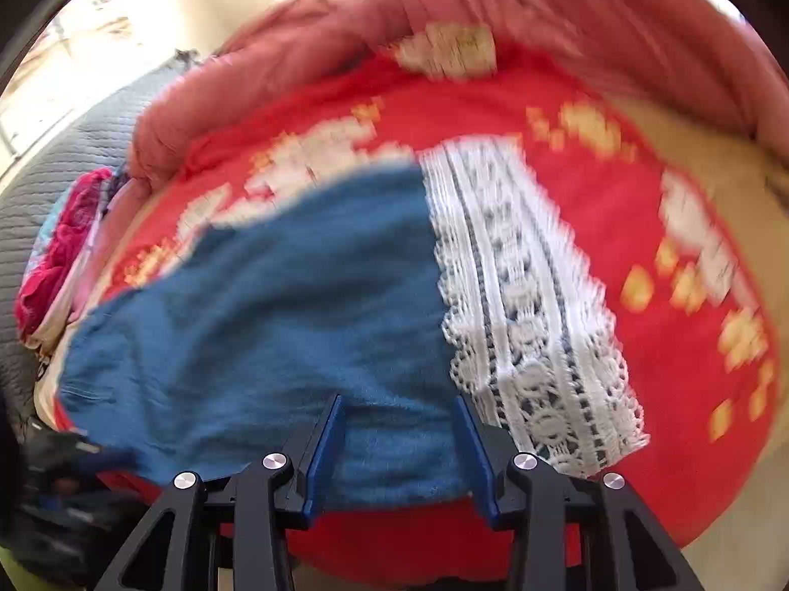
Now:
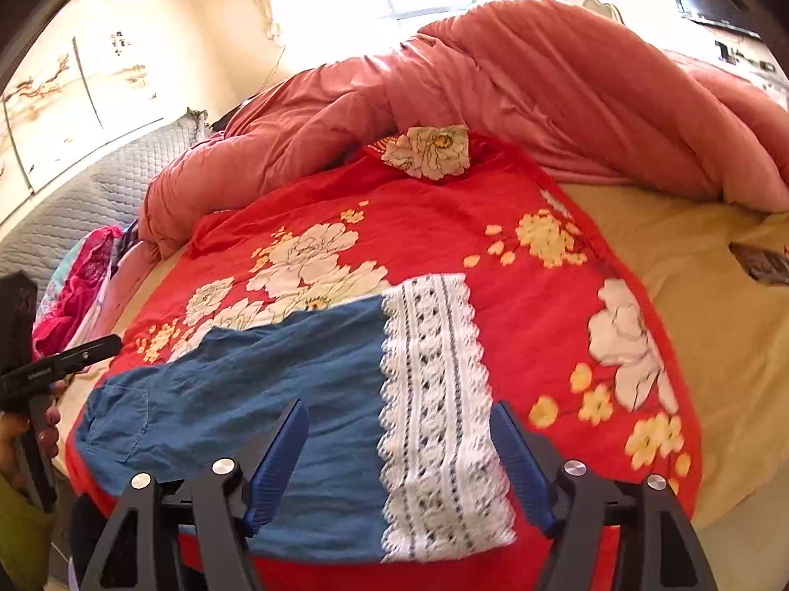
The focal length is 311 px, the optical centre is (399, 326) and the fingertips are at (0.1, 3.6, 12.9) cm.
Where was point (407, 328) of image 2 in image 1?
[456, 182]
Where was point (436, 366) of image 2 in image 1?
[507, 219]
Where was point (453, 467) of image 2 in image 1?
[566, 345]
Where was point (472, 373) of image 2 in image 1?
[555, 228]
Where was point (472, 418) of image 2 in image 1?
[572, 280]
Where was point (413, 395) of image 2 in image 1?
[481, 256]
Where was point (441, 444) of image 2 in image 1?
[540, 316]
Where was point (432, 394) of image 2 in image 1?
[510, 252]
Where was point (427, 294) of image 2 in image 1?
[476, 150]
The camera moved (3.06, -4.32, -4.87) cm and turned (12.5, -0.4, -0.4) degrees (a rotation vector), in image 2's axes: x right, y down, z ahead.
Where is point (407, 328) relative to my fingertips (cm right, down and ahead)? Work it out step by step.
In image 1: (456, 182)
Lens distortion: too large to triangulate
Estimated depth ≈ 22.7 cm
Right of the camera = (x − centre x) × depth ÷ focal length = (407 − 399) × 22.7 ÷ 311 = 0.6 cm
Down from the camera = (y − centre y) × depth ÷ focal length = (328 − 326) × 22.7 ÷ 311 = 0.1 cm
From the fingertips = (right, down, depth) − fingertips = (0.6, 0.1, 22.7) − (0.1, 3.6, 12.9) = (0.5, -3.5, 9.8) cm
Between the fingers? no
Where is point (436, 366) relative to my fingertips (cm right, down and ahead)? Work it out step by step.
In image 1: (507, 219)
Lens distortion: too large to triangulate
Estimated depth ≈ 19.5 cm
Right of the camera = (x − centre x) × depth ÷ focal length = (436 − 399) × 19.5 ÷ 311 = 2.3 cm
Down from the camera = (y − centre y) × depth ÷ focal length = (366 − 326) × 19.5 ÷ 311 = 2.5 cm
From the fingertips = (right, down, depth) − fingertips = (2.3, 2.5, 19.5) − (0.1, 3.6, 12.9) = (2.2, -1.1, 6.6) cm
Between the fingers? no
